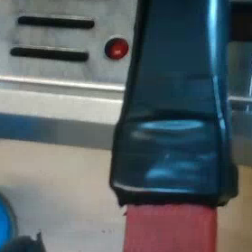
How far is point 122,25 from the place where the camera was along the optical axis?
245 mm

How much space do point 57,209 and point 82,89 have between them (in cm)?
7.7

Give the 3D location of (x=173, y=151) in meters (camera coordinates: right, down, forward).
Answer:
(0.010, 0.005, 0.117)

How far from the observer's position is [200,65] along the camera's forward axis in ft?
0.397

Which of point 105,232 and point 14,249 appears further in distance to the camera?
point 105,232

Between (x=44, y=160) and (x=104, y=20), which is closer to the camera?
(x=104, y=20)

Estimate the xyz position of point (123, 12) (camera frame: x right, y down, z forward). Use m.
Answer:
(-0.001, -0.050, 0.247)

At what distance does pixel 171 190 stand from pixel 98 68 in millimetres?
135

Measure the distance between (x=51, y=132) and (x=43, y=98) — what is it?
1.9 cm

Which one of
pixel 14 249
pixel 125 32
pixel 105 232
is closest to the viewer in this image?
pixel 14 249

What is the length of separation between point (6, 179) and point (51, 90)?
7.6cm

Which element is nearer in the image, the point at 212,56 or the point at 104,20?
the point at 212,56

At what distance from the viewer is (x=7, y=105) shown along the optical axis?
25.1 cm

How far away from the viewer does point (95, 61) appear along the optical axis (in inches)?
9.57

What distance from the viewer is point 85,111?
9.43 inches

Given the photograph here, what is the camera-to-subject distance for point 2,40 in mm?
257

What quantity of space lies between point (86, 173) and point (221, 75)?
0.579 feet

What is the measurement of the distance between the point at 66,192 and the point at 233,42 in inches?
4.67

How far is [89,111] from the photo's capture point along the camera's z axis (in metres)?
0.239

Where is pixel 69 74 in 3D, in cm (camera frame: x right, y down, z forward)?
(-2.4, -2.2, 24.4)

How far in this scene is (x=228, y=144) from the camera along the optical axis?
0.118 m

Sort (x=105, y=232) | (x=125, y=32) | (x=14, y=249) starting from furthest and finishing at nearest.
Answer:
(x=105, y=232) > (x=125, y=32) > (x=14, y=249)

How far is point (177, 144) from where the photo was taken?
0.383ft
